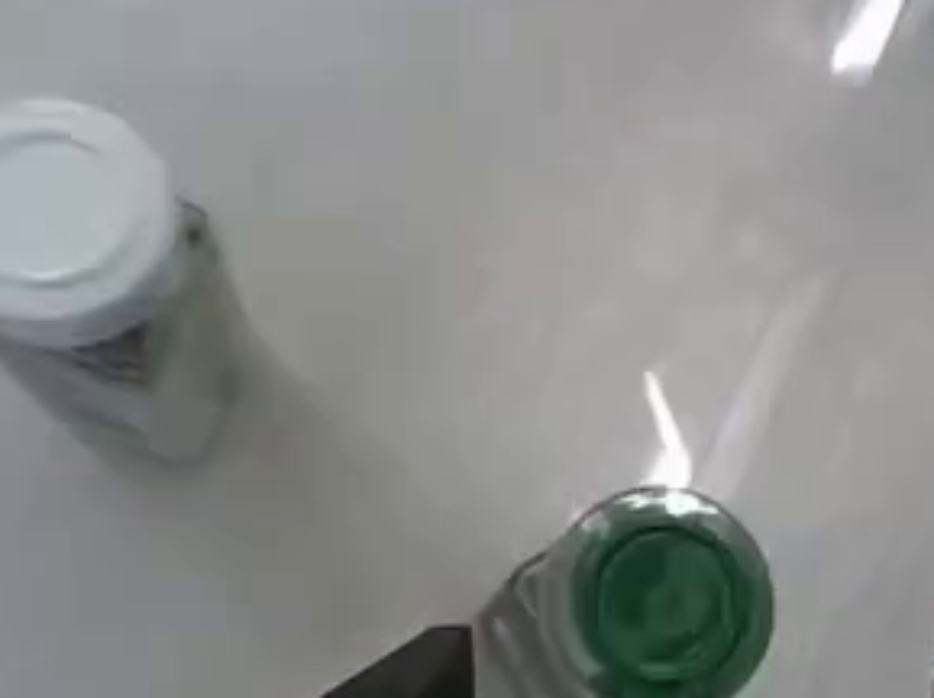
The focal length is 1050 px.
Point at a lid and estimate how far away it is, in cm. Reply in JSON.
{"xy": [43, 179], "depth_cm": 18.7}
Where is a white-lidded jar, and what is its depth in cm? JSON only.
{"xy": [66, 243], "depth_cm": 18.6}
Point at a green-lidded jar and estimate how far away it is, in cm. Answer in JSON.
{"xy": [625, 622], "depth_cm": 18.8}
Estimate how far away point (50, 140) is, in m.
0.189
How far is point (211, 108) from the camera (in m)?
0.308
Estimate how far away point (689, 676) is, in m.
0.188
